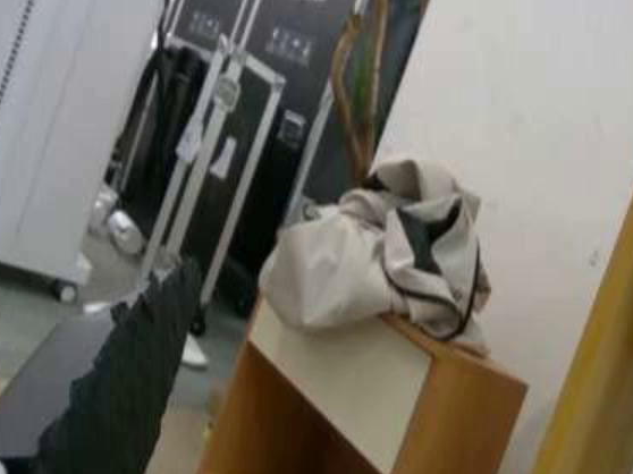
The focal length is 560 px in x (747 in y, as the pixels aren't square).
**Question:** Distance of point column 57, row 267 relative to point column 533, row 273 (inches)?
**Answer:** approximately 48.9 in

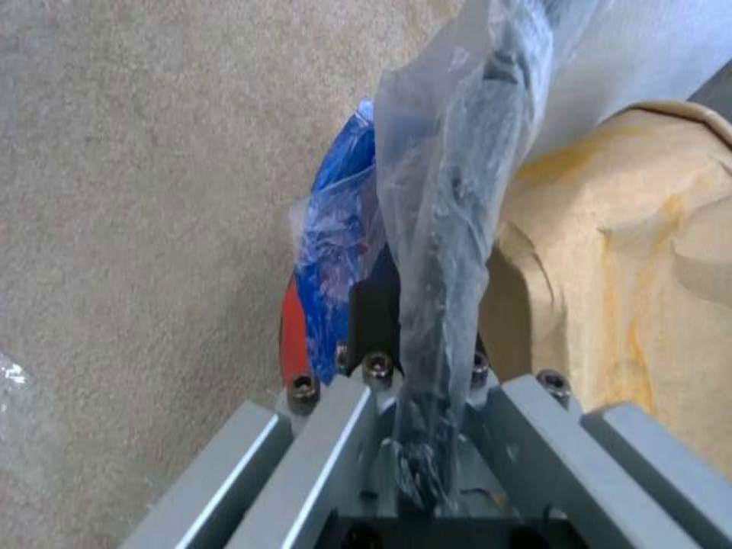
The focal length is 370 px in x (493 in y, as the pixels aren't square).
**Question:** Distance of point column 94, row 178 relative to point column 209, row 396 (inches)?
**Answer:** approximately 6.5 in

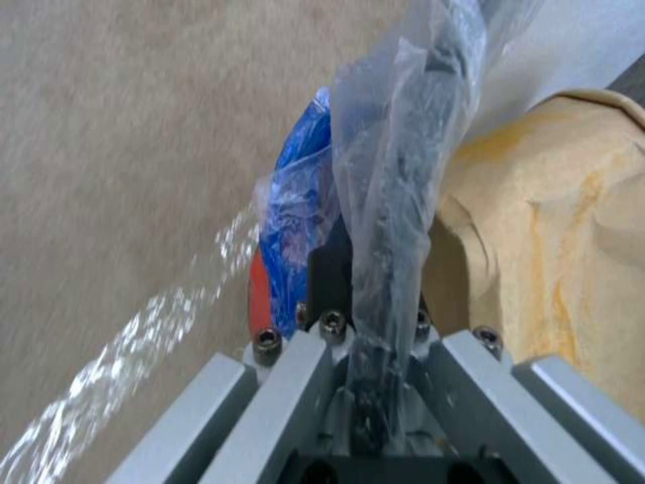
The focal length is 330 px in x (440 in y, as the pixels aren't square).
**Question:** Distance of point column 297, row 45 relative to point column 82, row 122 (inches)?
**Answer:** approximately 12.4 in

